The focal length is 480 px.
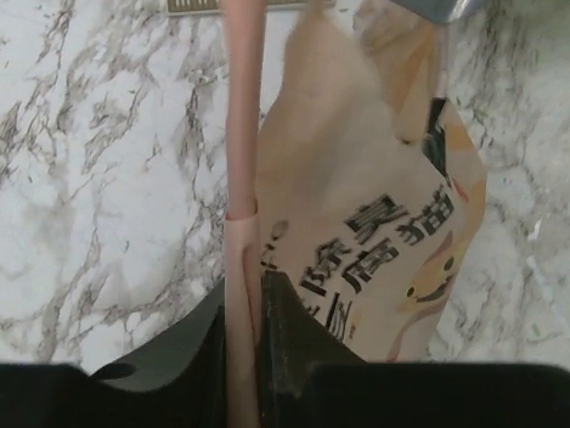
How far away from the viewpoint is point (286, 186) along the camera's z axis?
5.49 inches

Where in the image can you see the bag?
[368, 230]

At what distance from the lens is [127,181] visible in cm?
40.9

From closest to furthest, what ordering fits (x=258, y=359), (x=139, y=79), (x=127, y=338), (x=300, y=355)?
(x=300, y=355) < (x=258, y=359) < (x=127, y=338) < (x=139, y=79)

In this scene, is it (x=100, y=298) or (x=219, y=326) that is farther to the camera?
(x=100, y=298)

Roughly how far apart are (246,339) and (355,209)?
0.076m

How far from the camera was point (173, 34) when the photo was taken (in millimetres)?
424

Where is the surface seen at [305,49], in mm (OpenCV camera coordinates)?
(5, -43, 126)

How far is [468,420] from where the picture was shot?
3.1 centimetres

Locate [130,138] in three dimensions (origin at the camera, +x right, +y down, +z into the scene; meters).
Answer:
(-0.135, -0.066, 0.415)

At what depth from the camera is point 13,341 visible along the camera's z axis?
403mm

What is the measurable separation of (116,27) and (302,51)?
370mm

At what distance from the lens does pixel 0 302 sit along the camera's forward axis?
41.0cm

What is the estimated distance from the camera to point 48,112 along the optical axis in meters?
0.432

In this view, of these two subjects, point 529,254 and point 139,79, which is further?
point 139,79

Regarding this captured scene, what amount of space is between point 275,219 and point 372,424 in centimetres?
11.4

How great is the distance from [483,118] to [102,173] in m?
0.318

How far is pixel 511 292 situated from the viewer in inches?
13.74
